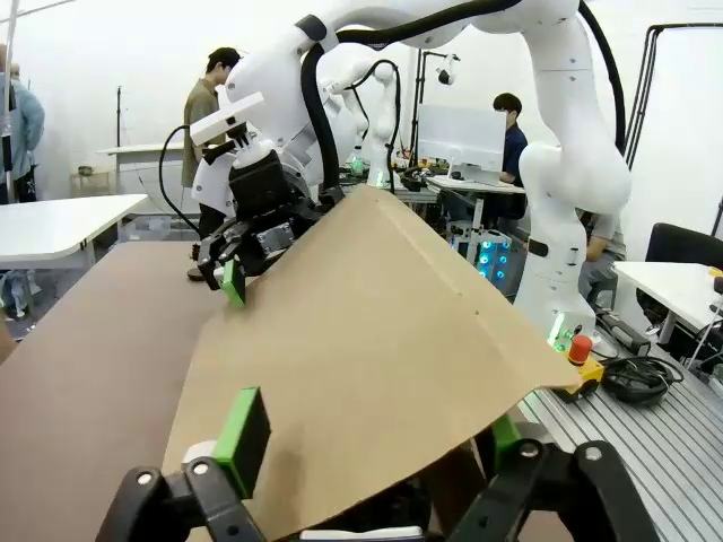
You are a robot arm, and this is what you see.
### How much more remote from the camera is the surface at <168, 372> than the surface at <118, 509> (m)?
By about 0.32m.

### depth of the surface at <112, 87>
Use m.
Looks like 2.92m.

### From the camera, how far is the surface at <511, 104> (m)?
I'd estimate 2.58m.

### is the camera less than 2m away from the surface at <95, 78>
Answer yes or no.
no

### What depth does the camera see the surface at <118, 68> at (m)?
2.86m from the camera.

